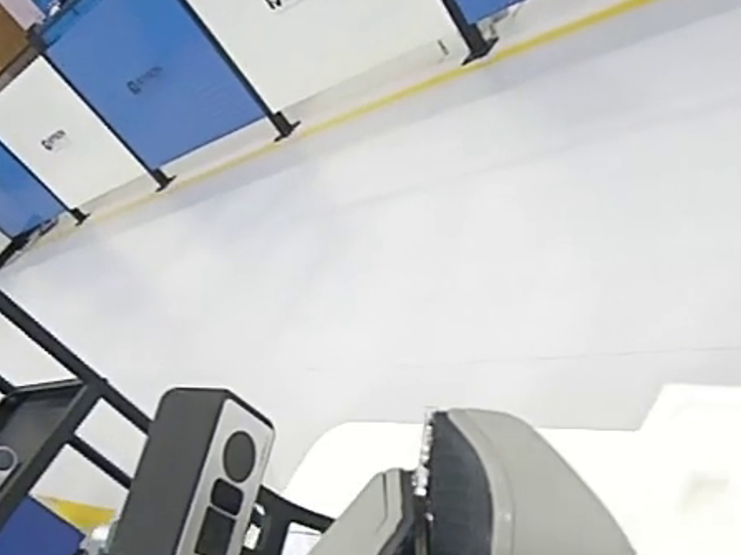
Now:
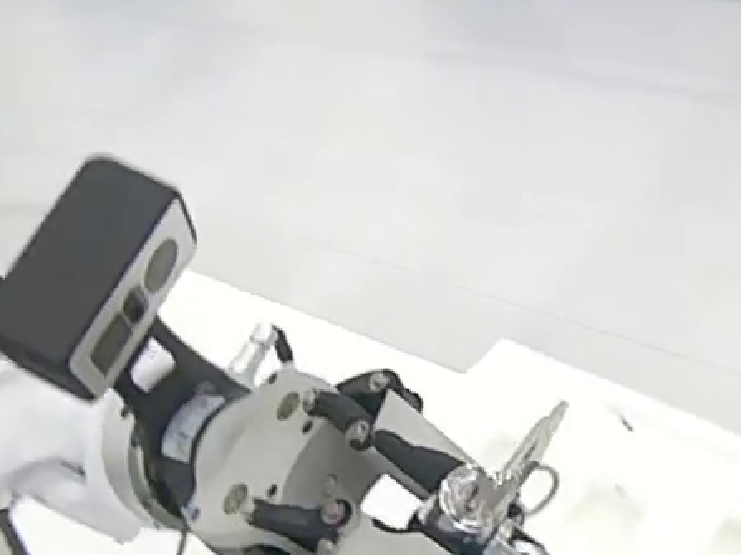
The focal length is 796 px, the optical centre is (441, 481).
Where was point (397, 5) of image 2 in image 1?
[484, 130]
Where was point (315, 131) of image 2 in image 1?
[447, 266]
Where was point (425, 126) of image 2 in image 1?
[542, 223]
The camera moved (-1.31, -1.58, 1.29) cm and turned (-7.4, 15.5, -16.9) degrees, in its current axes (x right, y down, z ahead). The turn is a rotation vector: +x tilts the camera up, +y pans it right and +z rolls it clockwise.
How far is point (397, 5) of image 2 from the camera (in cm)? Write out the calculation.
Match in image 1: (484, 130)
Lens distortion: too large to triangulate
Depth by eye ≈ 266.7 cm
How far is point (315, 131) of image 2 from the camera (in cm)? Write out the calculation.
Match in image 1: (447, 266)
Lens distortion: small
Without the rotation = (447, 266) rotated by (7.4, -15.5, 16.9) degrees = (309, 124)
Disparity in y = 124 − 131 = -7 px, too small to triangulate
Depth by eye ≈ 222.8 cm
